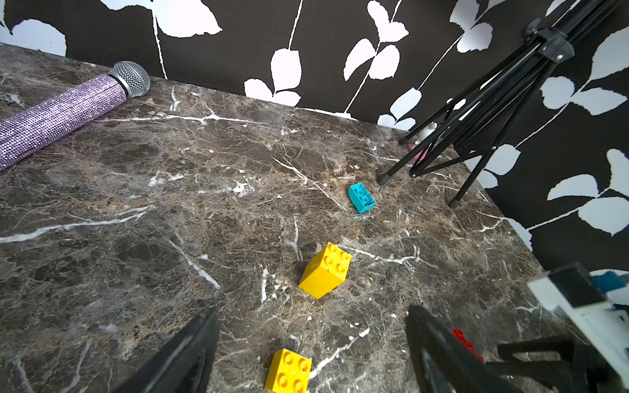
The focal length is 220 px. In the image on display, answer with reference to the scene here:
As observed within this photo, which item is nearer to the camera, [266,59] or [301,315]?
[301,315]

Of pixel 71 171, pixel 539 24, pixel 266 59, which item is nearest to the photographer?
pixel 71 171

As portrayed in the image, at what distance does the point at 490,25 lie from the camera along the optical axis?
20.21 inches

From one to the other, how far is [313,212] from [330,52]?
34.7cm

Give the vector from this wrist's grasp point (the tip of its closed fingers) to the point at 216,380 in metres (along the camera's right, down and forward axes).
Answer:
(-0.091, 0.124, 0.120)

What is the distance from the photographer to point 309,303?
0.289 m

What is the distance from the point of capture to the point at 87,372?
189 millimetres

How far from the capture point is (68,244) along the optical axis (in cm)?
23.3

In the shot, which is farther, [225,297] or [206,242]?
[206,242]

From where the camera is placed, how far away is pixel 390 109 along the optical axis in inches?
25.51

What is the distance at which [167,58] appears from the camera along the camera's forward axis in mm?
431

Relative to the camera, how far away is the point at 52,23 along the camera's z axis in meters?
0.358

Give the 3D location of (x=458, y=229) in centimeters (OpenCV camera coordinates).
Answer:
(34.0, 8.2, 50.2)

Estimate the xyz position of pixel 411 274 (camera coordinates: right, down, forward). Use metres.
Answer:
(0.177, 0.134, 0.379)

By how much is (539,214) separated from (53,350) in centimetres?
95.5

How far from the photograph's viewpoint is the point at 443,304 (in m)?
0.367

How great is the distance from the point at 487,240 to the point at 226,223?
0.579m

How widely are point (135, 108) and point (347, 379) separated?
0.481 m

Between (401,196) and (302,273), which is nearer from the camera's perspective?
(302,273)

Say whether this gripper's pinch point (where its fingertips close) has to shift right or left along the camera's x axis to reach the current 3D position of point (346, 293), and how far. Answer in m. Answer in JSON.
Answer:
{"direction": "right", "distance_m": 0.054}

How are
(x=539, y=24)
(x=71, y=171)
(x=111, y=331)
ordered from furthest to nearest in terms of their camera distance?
(x=539, y=24) > (x=71, y=171) > (x=111, y=331)

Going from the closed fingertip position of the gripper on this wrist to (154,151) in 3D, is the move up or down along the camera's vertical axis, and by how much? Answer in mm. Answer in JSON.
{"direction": "up", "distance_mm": 106}

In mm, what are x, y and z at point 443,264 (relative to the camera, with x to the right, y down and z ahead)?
(257, 132, 420)

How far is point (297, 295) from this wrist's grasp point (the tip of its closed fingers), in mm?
210

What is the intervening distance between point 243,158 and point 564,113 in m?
0.814

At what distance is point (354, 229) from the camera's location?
389mm

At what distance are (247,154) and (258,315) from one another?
0.248 m
